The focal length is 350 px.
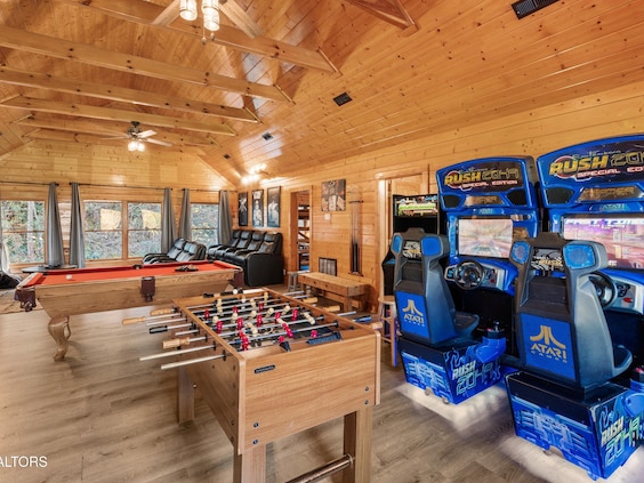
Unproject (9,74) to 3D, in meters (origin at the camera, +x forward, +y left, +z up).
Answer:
(3.77, 3.52, 1.88)

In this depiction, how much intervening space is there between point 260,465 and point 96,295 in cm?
258

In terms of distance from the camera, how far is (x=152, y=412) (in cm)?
244

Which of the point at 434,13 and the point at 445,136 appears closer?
the point at 434,13

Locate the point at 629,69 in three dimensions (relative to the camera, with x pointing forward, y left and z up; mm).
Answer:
(2570, -2198, 1236)

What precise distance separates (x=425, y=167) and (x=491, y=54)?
148cm

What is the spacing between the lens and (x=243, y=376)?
129 cm

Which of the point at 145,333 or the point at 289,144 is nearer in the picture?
the point at 145,333

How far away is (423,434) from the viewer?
7.41 feet

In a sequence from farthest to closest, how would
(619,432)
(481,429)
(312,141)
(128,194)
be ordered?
(128,194) → (312,141) → (481,429) → (619,432)

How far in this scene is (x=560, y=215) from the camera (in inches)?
95.2

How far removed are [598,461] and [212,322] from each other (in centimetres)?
213

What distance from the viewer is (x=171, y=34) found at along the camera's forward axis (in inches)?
152

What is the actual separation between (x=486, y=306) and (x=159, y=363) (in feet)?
10.1

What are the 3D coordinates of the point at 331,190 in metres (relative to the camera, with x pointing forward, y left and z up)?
(5.86, -0.15, 0.87)

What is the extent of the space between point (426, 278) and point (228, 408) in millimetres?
1665

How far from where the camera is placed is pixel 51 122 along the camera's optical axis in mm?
5839

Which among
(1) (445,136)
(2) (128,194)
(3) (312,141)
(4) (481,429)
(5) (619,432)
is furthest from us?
(2) (128,194)

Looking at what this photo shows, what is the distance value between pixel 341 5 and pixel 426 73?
3.21 feet

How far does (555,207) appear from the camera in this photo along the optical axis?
95.1 inches

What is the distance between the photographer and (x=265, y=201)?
803cm

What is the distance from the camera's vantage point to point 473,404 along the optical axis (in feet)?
8.70

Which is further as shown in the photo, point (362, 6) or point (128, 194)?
point (128, 194)
